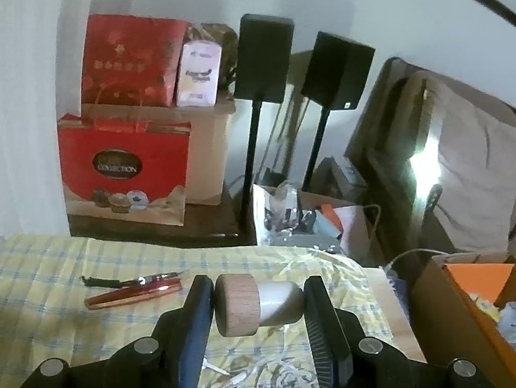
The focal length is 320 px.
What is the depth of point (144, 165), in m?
0.67
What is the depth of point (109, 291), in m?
0.35
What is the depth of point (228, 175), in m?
1.15
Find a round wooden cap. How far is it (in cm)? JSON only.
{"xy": [238, 292], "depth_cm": 10.8}
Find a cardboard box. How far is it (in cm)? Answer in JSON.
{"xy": [451, 330], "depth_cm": 36.2}
